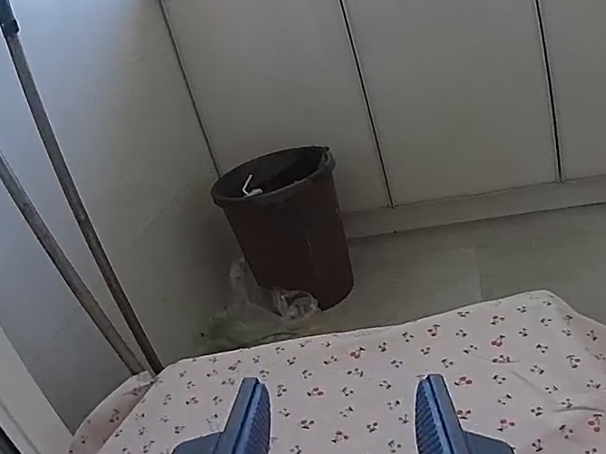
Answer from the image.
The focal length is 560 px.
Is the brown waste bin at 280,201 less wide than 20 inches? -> yes
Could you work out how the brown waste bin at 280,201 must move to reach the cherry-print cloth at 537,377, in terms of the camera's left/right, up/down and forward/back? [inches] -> right: 12; down: 9; back: 21
